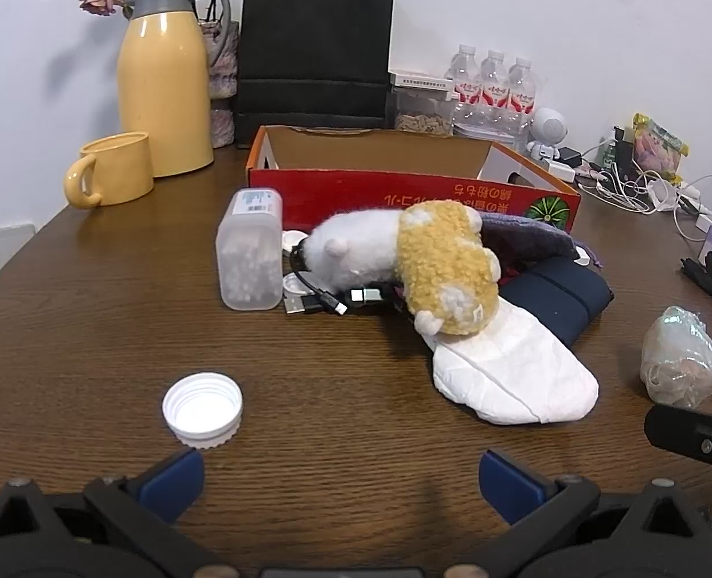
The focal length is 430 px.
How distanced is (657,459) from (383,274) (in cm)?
21.7

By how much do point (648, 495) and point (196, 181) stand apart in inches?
22.95

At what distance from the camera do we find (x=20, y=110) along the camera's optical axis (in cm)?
67.8

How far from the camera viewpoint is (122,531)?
0.205 ft

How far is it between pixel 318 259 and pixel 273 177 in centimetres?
11.0

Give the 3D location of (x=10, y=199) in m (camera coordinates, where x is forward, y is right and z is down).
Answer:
(0.775, -0.837, -0.259)

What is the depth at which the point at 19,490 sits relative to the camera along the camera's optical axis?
0.065 m

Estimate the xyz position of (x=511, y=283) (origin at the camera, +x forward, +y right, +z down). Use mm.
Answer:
(301, 114, -6)

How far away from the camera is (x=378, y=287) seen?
0.282 m

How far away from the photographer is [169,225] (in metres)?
0.414

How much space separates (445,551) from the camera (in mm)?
155

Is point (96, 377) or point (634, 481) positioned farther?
point (96, 377)

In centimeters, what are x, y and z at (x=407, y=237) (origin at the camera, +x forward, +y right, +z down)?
(26.2, 3.2, -3.2)

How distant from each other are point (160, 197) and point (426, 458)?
1.471 ft

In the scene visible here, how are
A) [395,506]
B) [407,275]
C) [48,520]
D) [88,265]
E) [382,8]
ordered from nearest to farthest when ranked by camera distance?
[48,520] → [395,506] → [407,275] → [88,265] → [382,8]

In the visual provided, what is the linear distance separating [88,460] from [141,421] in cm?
3.8

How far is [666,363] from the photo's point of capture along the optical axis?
22.4cm

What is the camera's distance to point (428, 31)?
72.7 cm

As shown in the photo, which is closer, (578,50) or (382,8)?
(382,8)

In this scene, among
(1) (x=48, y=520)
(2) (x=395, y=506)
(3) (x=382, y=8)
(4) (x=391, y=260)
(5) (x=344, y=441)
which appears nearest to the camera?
(1) (x=48, y=520)

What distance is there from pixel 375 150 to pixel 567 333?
394 millimetres

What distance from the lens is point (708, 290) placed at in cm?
41.9
